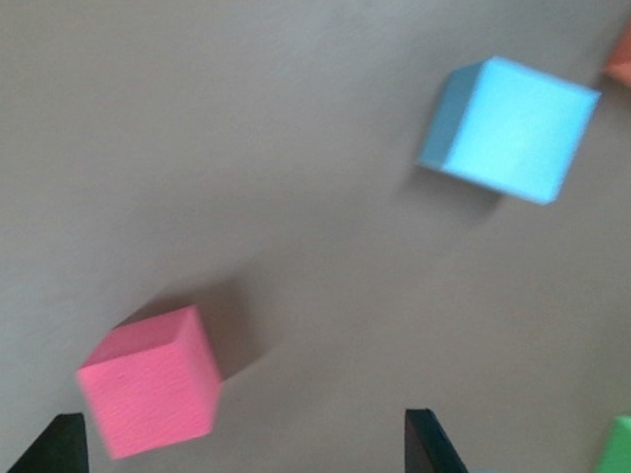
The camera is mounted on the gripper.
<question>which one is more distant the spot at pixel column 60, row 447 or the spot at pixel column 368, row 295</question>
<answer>The spot at pixel column 368, row 295, by depth.</answer>
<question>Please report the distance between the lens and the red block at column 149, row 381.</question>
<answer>It's 11.8in away.</answer>
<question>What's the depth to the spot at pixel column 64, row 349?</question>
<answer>14.0in from the camera.</answer>
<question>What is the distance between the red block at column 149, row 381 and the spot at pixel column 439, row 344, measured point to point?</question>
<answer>Best guess: 7.5in.</answer>
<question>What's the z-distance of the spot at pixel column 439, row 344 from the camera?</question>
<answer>That's 14.5in.</answer>
